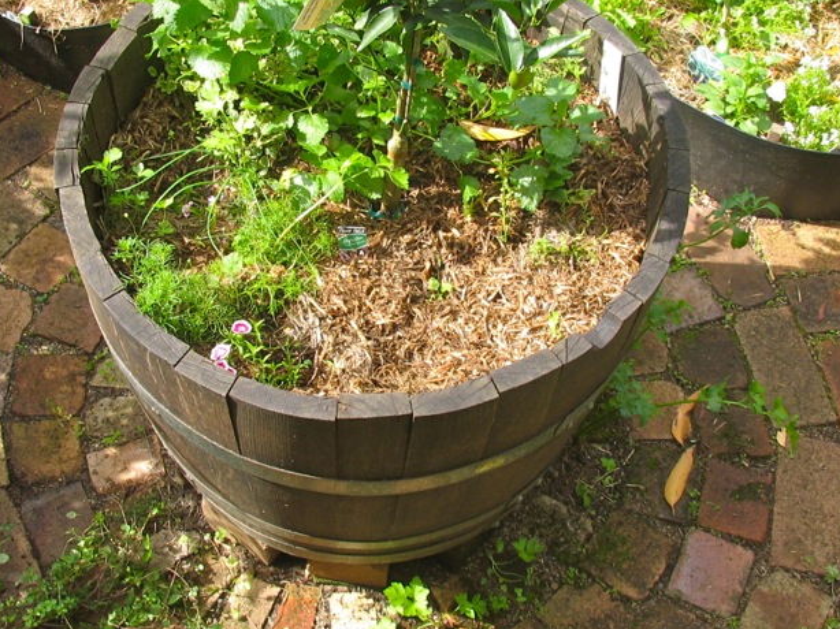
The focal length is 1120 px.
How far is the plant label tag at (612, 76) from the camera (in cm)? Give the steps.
Opposite edges: (613, 44), (606, 106)
Real size: about 13.1 cm
Size in the image = sqrt((613 - 606)^2 + (106 - 44)^2) = 62 px
Distance = focal length * real size / size in the image = 1120 * 13.1 / 62 = 236.6 cm
